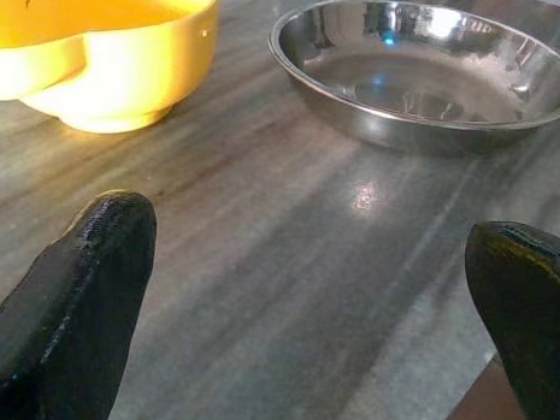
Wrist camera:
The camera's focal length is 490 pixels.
In camera coordinates, point (71, 158) has a depth of 0.20m.
In camera coordinates, point (21, 161) has a depth of 0.20m.
In camera coordinates, point (271, 187) has a depth of 0.19m.
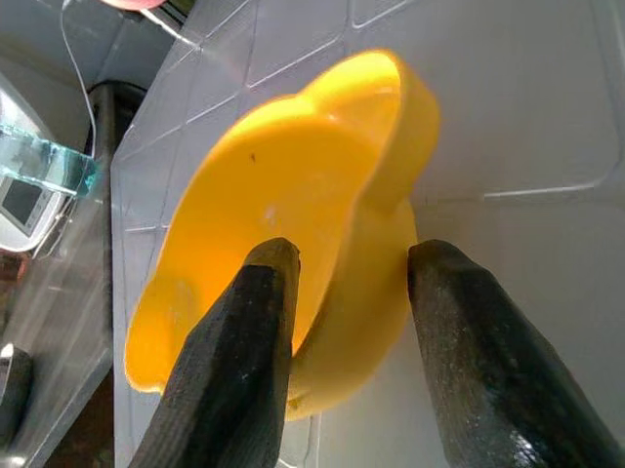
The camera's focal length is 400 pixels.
In camera coordinates, point (261, 68) has a depth of 0.28m.
In camera coordinates, point (294, 34) has a depth of 0.26m.
In camera coordinates, point (229, 91) has a depth of 0.31m.
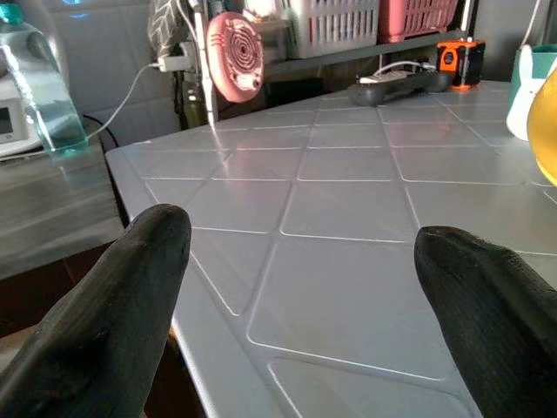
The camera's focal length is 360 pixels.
In camera coordinates, point (405, 374) has a depth of 0.16m.
In camera coordinates, point (125, 159) has a depth of 0.56m.
In camera coordinates, point (235, 83) has a depth of 0.63m.
